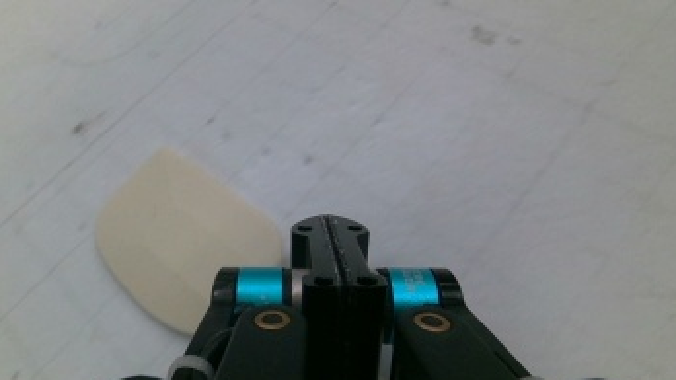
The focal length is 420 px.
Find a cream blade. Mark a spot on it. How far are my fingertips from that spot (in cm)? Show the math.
Where the fingertips would meet: pixel (320, 261), depth ≈ 11.4 cm
Cream blade: pixel (178, 234), depth ≈ 12.7 cm
Ahead = object depth - fingertip depth = 12.7 - 11.4 = 1.3 cm
Right of the fingertips ≈ -4.2 cm
Down from the fingertips ≈ -0.7 cm
Straight-line distance = √(ahead² + right² + down²) = √(1.3² + (-4.2)² + (-0.7)²) = 4.5 cm
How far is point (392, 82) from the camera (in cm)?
13.9
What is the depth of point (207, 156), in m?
0.14
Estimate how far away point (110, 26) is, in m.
0.18
